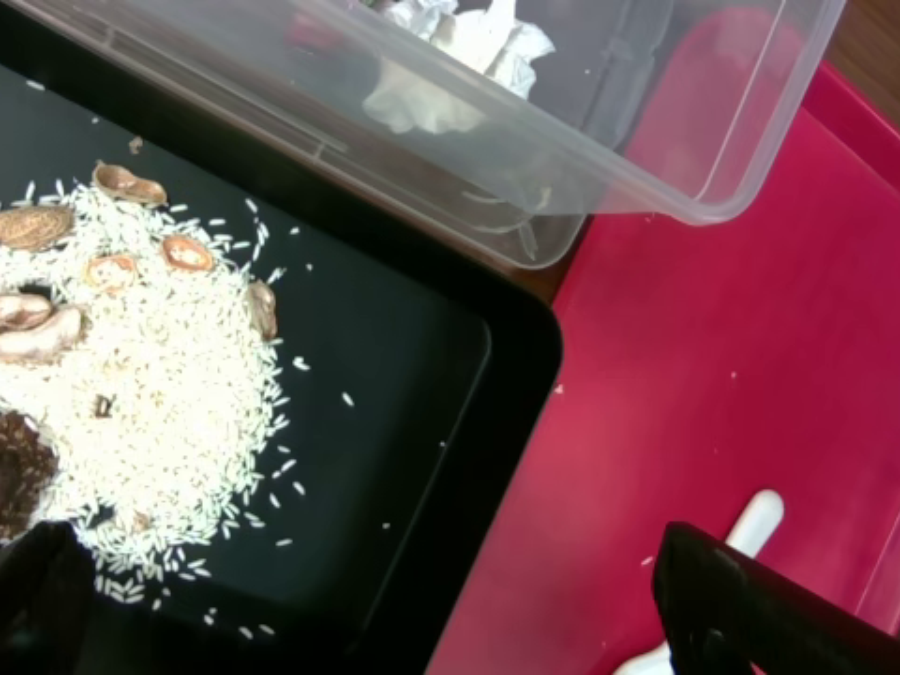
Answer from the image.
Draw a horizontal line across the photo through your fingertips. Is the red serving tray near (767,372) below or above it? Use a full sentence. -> The red serving tray near (767,372) appears above the fingertips in the photo.
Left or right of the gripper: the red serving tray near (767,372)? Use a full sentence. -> To center on the red serving tray near (767,372), the arm must translate right.
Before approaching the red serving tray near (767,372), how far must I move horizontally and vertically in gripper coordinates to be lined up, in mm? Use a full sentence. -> Aligning the claw with the red serving tray near (767,372) in the gripper's own frame takes 209 mm to the right and 85 mm down.
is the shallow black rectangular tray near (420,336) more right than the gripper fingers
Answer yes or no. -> Yes.
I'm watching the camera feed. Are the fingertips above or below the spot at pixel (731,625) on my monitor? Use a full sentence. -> In the picture, the fingertips are above the spot at pixel (731,625).
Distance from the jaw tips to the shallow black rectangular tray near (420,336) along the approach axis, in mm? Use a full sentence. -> The forward offset of the shallow black rectangular tray near (420,336) from the gripper's fingertips along the gripper's pointing direction is 165 mm.
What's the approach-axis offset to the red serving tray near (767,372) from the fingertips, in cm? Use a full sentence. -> Ignoring sideways offset, the red serving tray near (767,372) is ahead of the fingertips along the tool axis by 21.0 cm.
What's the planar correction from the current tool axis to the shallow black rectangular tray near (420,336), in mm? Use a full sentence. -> To line the gripper up with the shallow black rectangular tray near (420,336) in its own frame, it should move 20 mm to the right and 42 mm down.
